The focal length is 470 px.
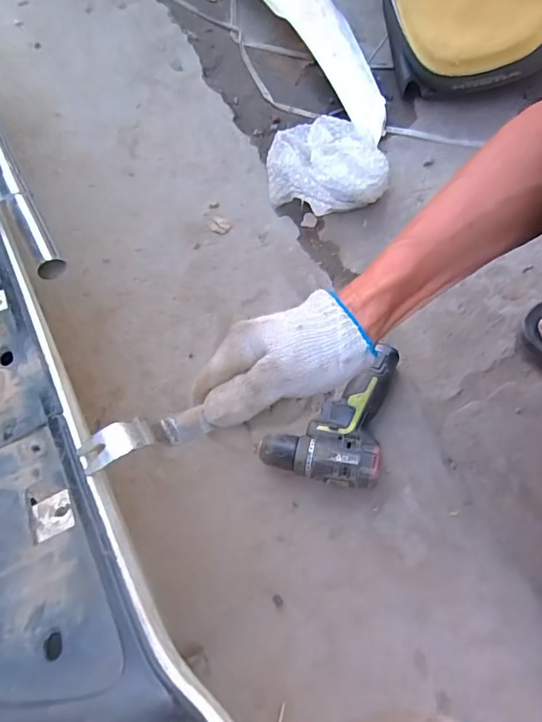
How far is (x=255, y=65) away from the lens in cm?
77.2

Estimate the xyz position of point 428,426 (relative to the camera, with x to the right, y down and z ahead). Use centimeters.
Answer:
(20.6, 8.0, 57.4)

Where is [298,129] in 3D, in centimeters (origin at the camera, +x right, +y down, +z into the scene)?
(5.2, -35.5, 69.5)

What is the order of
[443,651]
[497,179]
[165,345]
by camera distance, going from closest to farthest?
[497,179], [443,651], [165,345]

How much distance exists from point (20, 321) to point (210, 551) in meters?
0.36

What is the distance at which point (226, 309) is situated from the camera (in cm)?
65.0

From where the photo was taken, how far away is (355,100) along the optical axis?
0.73 meters

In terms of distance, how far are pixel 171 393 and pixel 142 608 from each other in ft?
1.35

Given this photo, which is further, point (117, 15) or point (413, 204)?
point (117, 15)

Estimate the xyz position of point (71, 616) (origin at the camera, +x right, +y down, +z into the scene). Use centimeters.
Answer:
(-8.7, 11.6, 23.7)

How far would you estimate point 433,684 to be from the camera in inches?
19.00

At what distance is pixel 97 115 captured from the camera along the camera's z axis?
0.77 meters

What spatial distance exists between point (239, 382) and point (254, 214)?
0.45m

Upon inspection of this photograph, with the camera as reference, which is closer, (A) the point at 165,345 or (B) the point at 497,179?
(B) the point at 497,179

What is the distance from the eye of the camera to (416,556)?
0.53 meters

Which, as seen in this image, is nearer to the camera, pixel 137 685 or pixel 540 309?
pixel 137 685

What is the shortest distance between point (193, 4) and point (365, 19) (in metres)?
0.31

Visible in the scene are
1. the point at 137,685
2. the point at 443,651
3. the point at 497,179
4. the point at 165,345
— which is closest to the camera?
the point at 137,685

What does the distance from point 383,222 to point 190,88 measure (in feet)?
1.27

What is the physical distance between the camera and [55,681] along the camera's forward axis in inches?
8.84

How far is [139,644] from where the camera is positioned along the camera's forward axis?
0.22 meters

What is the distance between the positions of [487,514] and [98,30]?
3.150ft

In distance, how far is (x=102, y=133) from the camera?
75.7 cm
